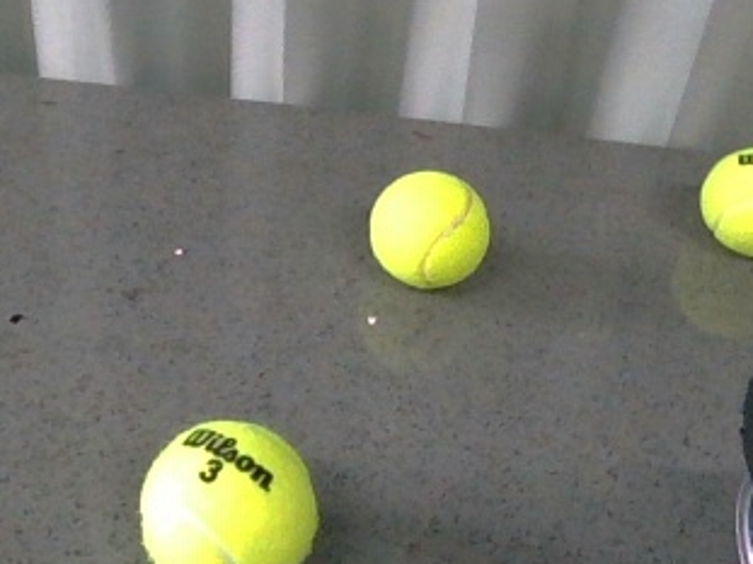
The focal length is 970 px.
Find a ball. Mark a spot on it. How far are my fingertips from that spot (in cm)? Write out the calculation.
Where the fingertips would meet: pixel (338, 387), depth ≈ 10.2 cm
Ball: pixel (231, 509), depth ≈ 34.8 cm
Ahead = object depth - fingertip depth = 34.8 - 10.2 = 24.6 cm
Right of the fingertips ≈ -1.7 cm
Down from the fingertips ≈ 9.6 cm
Distance = sqrt(ahead^2 + right^2 + down^2) = sqrt(24.6^2 + (-1.7)^2 + 9.6^2) = 26.5 cm
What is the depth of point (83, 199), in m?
0.625
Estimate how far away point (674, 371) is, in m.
0.508
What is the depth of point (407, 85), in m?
0.726
